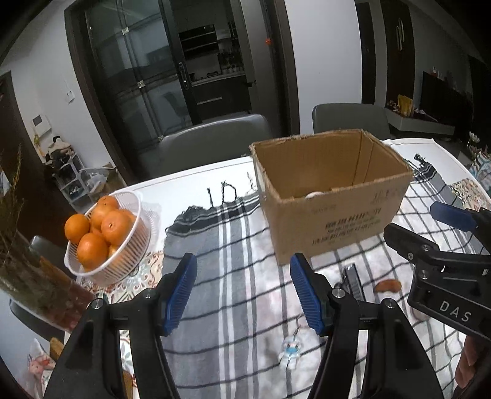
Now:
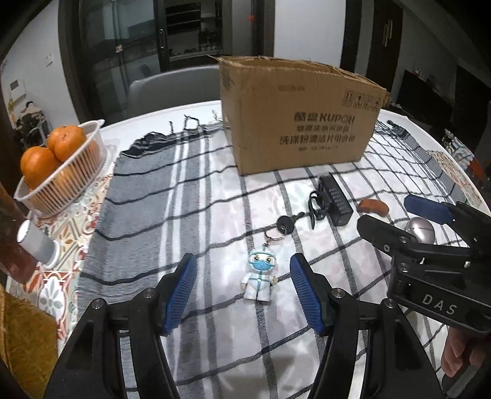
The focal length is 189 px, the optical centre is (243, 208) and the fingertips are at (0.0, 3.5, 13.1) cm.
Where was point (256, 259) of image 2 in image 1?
[288, 346]
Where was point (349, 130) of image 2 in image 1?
[375, 217]
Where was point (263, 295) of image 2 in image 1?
[291, 366]
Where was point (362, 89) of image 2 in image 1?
[390, 184]
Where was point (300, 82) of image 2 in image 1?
[332, 202]
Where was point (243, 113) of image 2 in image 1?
[281, 234]
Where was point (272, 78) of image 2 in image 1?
[306, 207]
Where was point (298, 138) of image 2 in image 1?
[328, 237]
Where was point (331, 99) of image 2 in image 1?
[360, 204]
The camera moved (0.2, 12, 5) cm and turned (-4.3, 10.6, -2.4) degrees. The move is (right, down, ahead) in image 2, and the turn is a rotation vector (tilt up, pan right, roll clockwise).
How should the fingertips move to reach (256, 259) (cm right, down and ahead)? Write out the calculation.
In image 1: (288, 346)
Lens distortion: too large to triangulate
Estimated depth ≈ 16.2 cm
Right of the camera = (x − centre x) × depth ÷ focal length = (256 − 243) × 16.2 ÷ 189 = 1.1 cm
Down from the camera = (y − centre y) × depth ÷ focal length = (259 − 208) × 16.2 ÷ 189 = 4.4 cm
From the fingertips = (right, down, depth) − fingertips = (1.1, 4.4, 16.2) − (0.0, 3.5, 13.1) = (1.1, 0.9, 3.1) cm
Would closing now pinch that exact spot? no
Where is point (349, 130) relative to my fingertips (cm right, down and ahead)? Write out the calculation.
In image 1: (375, 217)
Lens distortion: too large to triangulate
Estimated depth ≈ 23.4 cm
Right of the camera ≈ 16.1 cm
Down from the camera ≈ -11.7 cm
From the fingertips = (right, down, depth) − fingertips = (16.1, -11.7, 23.4) − (0.0, 3.5, 13.1) = (16.1, -15.2, 10.3) cm
Would closing now pinch that exact spot? no
